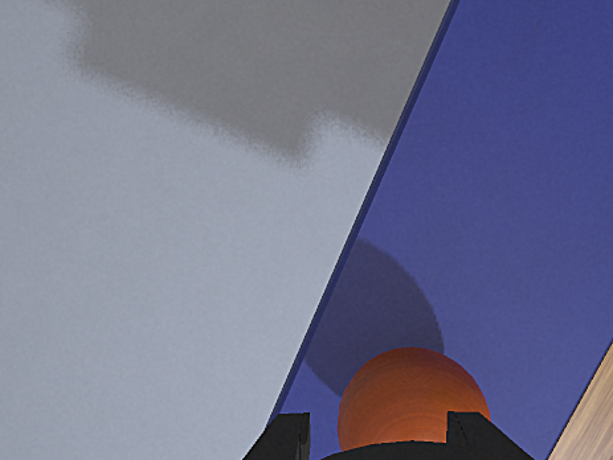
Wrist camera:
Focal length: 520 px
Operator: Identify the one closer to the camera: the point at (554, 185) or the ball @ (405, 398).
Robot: The ball @ (405, 398).
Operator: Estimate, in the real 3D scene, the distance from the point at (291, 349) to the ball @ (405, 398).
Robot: ~92.8 cm.
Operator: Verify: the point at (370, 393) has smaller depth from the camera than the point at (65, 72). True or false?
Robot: True.
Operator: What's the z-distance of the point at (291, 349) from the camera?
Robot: ~107.9 cm.
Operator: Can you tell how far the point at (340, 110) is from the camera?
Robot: ~99.0 cm.
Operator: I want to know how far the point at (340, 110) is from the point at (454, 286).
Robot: ~81.5 cm.
